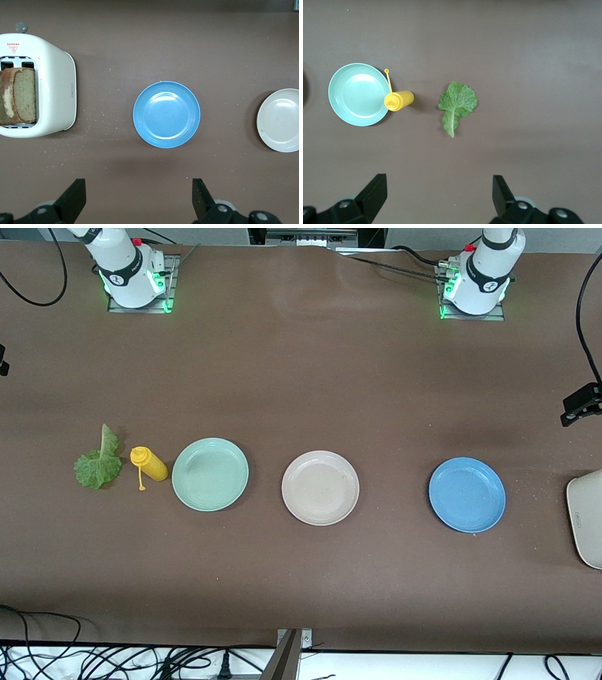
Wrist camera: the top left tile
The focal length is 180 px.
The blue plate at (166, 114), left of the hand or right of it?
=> right
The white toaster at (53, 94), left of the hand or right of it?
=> left
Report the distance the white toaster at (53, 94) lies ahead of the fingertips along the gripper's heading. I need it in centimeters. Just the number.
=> 23.7
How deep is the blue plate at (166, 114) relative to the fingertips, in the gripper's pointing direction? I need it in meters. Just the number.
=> 0.389
